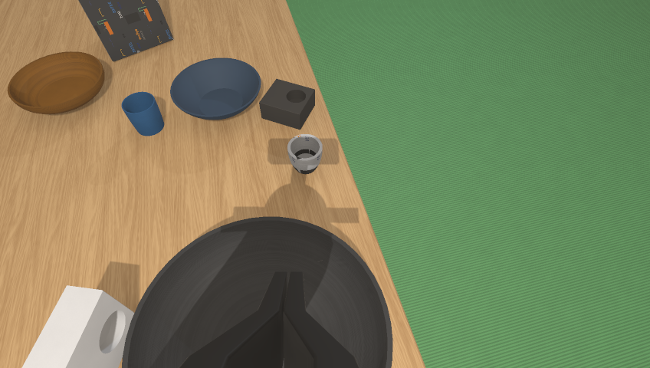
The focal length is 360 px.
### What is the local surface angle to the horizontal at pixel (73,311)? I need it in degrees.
0

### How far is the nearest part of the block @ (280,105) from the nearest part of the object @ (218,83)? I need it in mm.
8

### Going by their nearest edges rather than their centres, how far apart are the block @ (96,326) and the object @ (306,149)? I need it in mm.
249

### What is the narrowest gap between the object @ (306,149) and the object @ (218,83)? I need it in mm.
93

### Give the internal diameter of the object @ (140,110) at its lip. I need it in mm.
42

